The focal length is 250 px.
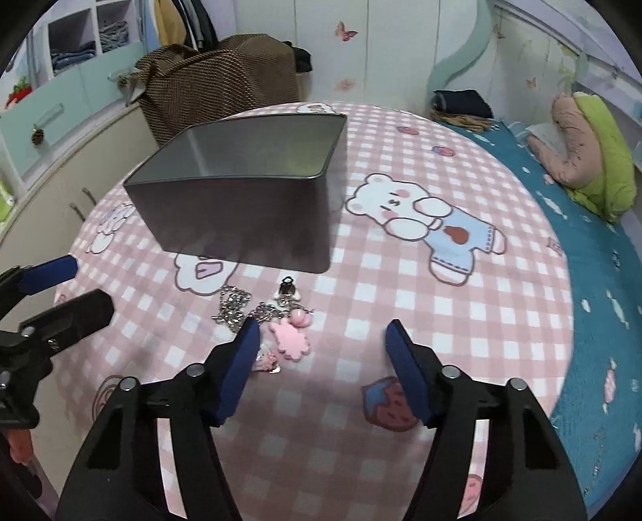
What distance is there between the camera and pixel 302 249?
137 mm

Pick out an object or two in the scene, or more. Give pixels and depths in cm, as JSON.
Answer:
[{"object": "pink charm", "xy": [290, 341], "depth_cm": 12.5}]

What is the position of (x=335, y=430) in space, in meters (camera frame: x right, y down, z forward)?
(0.007, 0.079, 0.096)

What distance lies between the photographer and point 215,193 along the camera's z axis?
0.378 feet

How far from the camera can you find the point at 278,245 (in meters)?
0.139

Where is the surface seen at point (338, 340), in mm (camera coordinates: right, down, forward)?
(9, 42, 126)

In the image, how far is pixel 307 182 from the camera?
10.2 centimetres

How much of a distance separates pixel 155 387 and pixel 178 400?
0.057 ft

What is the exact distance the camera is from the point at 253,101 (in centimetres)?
66.3

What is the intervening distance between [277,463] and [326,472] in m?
0.023

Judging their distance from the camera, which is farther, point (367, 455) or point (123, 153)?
point (123, 153)

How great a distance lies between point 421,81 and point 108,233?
5.190 feet

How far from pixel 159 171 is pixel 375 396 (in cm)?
21.5

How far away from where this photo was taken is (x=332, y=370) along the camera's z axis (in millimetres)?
116

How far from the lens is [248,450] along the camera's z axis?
89mm

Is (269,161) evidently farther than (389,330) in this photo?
Yes

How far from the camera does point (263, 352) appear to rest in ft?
0.398

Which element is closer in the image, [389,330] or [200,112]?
[389,330]
